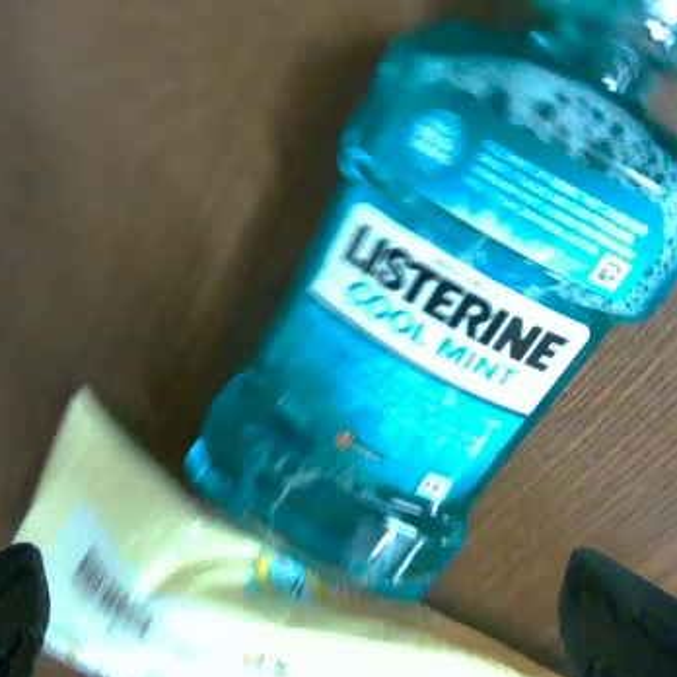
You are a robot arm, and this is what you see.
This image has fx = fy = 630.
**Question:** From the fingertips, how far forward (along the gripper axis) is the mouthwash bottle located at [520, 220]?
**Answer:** 50 mm

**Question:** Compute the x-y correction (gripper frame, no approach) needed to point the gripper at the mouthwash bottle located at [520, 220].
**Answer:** right: 43 mm, then up: 43 mm

